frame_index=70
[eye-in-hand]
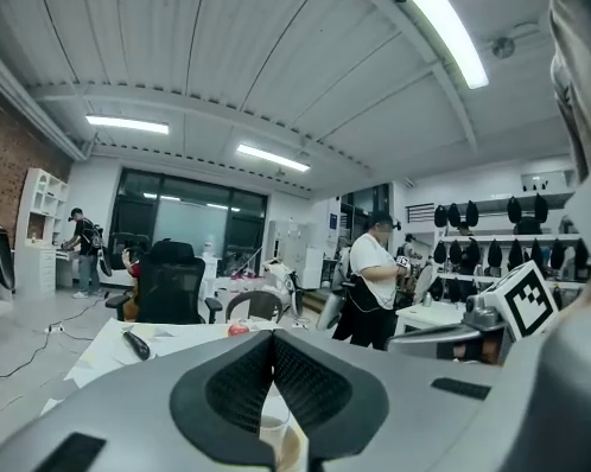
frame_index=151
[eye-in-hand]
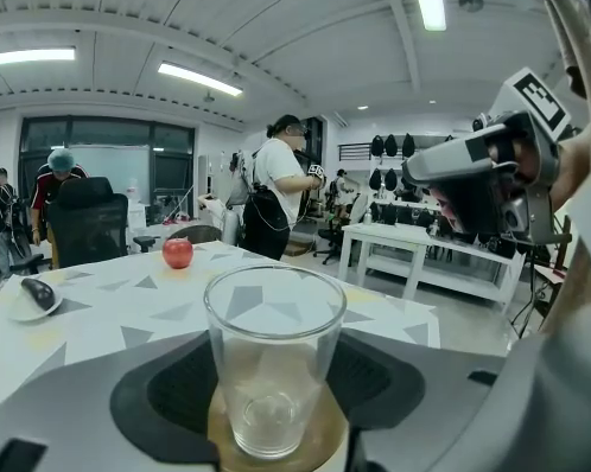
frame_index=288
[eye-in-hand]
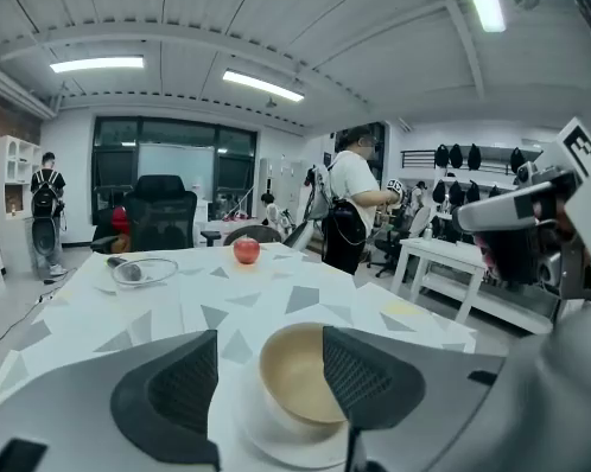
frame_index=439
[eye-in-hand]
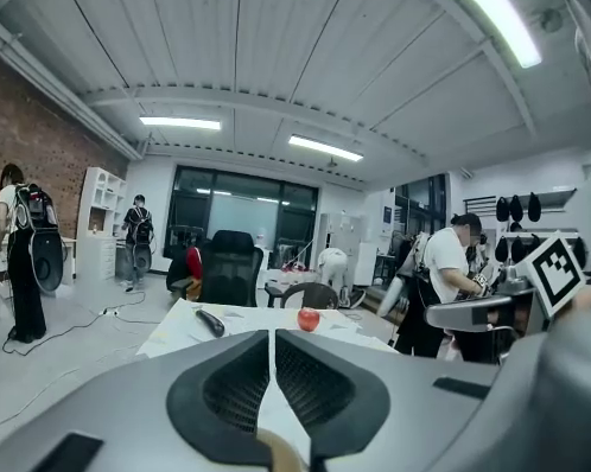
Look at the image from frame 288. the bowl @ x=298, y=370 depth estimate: 0.17 m.
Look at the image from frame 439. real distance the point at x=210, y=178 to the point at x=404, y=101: 4.00 m.
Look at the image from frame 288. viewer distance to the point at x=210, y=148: 3.53 m.
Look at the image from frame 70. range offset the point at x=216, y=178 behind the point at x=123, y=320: 3.06 m.
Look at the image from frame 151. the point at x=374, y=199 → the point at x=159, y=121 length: 4.34 m.
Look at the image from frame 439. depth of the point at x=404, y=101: 1.82 m.
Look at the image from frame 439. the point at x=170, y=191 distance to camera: 3.33 m.
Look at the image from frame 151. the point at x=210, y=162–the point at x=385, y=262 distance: 3.57 m.
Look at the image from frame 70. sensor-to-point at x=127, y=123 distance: 1.48 m.
